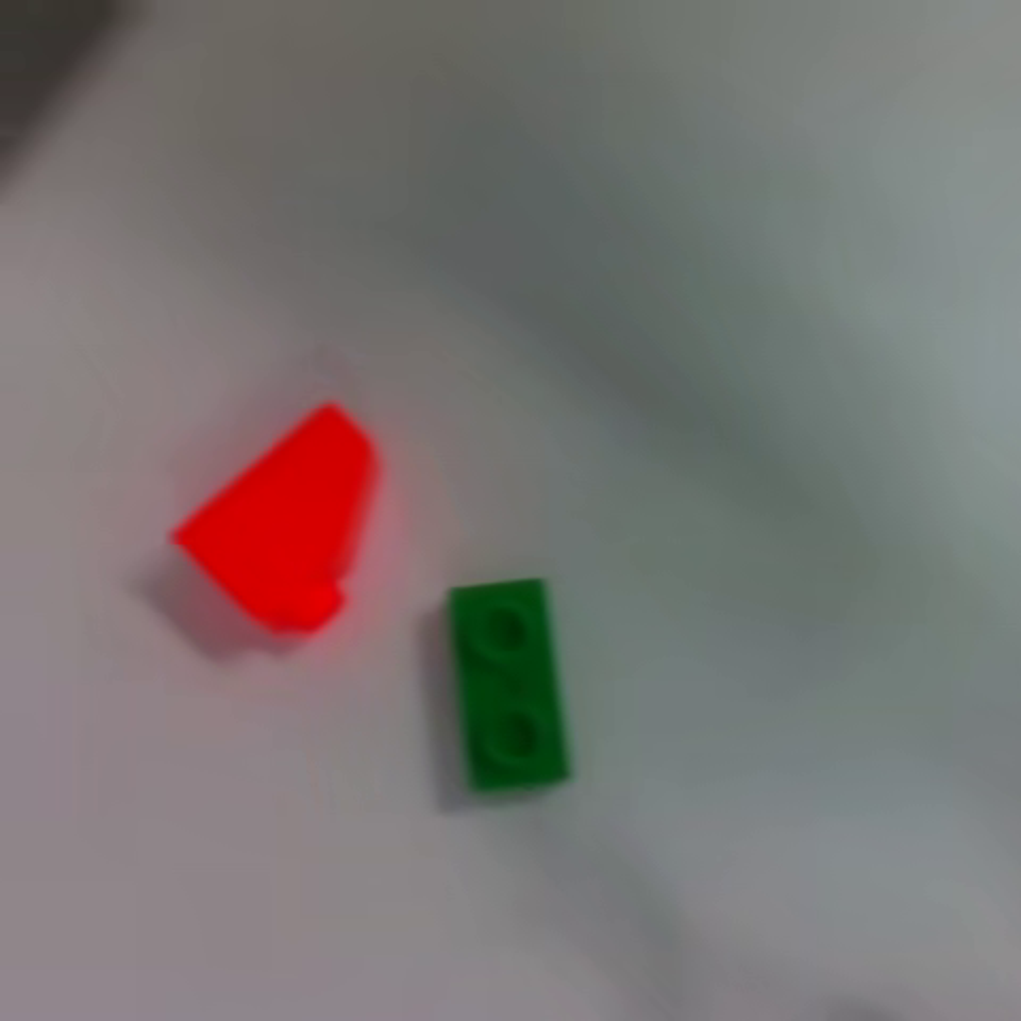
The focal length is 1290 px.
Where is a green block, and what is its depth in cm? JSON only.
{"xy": [507, 685], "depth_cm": 20.1}
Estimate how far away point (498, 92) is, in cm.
22.8
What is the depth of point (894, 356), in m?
0.226
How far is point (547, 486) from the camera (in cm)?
21.5
